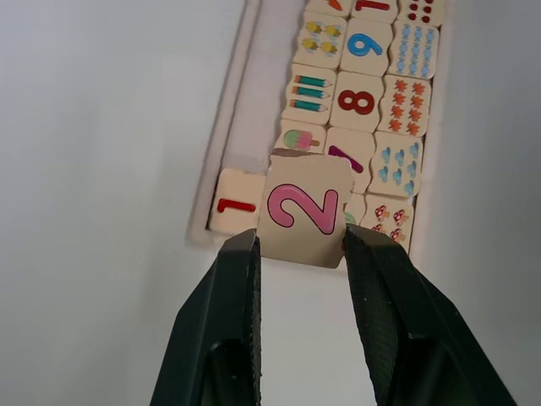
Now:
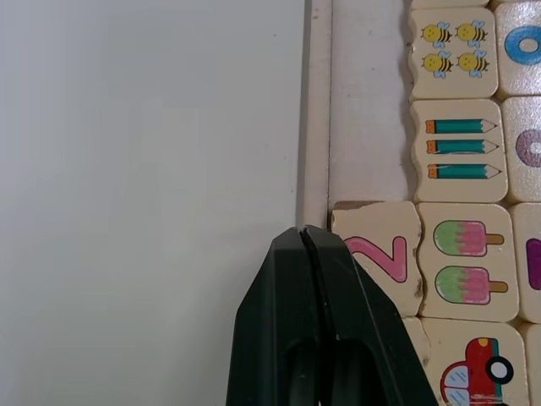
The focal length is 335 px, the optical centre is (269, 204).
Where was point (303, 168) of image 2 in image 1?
[224, 91]
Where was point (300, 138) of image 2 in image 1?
[225, 73]
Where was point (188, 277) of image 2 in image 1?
[147, 141]
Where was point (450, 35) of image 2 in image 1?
[321, 30]
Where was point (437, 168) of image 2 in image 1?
[295, 102]
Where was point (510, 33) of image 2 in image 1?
[352, 36]
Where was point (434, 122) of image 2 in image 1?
[300, 76]
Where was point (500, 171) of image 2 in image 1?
[326, 109]
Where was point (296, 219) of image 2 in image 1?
[214, 118]
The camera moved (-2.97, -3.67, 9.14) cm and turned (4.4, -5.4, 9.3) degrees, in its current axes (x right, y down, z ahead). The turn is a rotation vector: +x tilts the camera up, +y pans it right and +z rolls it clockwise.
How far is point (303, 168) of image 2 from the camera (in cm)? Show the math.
In image 1: (224, 91)
Lens distortion: small
Without the rotation = (224, 91) rotated by (-4.4, 5.4, -9.3) degrees = (241, 126)
Parallax in x = 241 - 303 = -62 px
Pixels from centre = 241 - 269 = -28 px
Depth = (focal length × move right - pixels from centre × move ahead) / parallax = (335 × (-2.97) - (-28) × 9.14) / (-62) = (-994.95 - (-255.92)) / (-62) = -739.03 / (-62) = 11.9 cm
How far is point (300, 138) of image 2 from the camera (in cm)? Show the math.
In image 1: (225, 73)
Lens distortion: small
Without the rotation = (225, 73) rotated by (-4.4, 5.4, -9.3) degrees = (240, 109)
Parallax in x = 240 - 300 = -60 px
Pixels from centre = 240 - 269 = -29 px
Depth = (focal length × move right - pixels from centre × move ahead) / parallax = (335 × (-2.97) - (-29) × 9.14) / (-60) = (-994.95 - (-265.06)) / (-60) = -729.89 / (-60) = 12.2 cm
